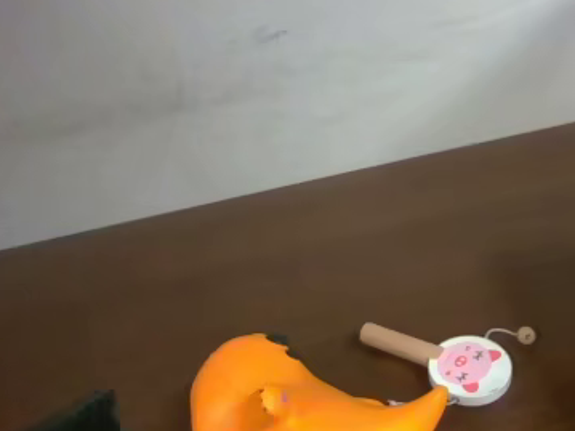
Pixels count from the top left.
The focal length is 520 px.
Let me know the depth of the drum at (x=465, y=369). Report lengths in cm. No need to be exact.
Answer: 30 centimeters
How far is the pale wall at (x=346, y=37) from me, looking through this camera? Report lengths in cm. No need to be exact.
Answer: 56 centimeters
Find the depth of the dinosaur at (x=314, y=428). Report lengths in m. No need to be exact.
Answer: 0.23 meters
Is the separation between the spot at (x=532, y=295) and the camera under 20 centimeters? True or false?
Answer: False
